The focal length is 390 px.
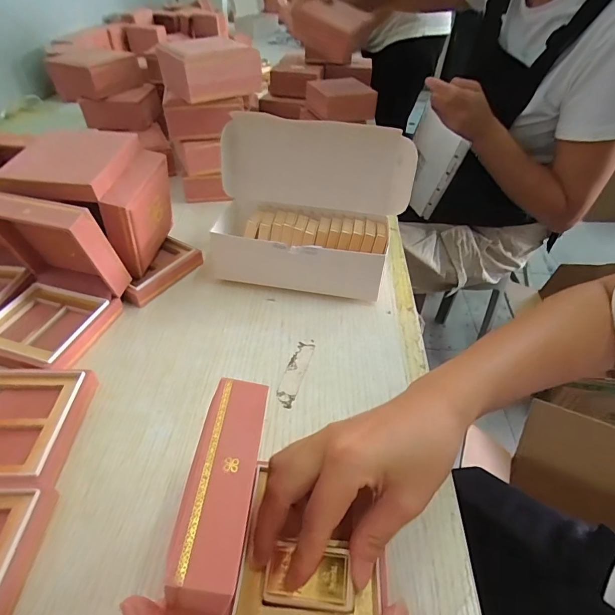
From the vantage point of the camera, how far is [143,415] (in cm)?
30.3

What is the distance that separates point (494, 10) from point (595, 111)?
26.0 centimetres

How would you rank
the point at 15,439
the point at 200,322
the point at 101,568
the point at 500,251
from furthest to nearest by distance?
the point at 500,251, the point at 200,322, the point at 15,439, the point at 101,568

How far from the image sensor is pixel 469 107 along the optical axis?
574 millimetres

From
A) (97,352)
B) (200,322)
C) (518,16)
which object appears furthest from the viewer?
(518,16)

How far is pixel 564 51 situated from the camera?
553 millimetres

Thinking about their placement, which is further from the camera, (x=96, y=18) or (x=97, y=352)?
(x=96, y=18)

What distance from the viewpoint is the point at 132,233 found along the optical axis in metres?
0.35

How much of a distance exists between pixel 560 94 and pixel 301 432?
0.61 metres

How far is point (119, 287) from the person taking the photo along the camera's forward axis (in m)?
0.37

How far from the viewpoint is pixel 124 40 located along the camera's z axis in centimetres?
102.4

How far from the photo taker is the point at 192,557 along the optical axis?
0.14 meters

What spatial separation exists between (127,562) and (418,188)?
0.64 m

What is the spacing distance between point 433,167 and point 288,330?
0.41 meters

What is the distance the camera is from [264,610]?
20.5 centimetres

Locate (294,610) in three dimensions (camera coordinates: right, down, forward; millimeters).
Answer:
(-7, 158, 205)

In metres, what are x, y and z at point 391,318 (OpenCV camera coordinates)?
(0.082, 0.011, 0.386)

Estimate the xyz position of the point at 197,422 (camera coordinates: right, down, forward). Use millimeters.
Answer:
(-82, 86, 295)

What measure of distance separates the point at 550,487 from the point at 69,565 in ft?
2.89

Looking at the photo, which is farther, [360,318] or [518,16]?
[518,16]

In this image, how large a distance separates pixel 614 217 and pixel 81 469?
2311mm

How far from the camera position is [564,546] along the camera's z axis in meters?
0.37
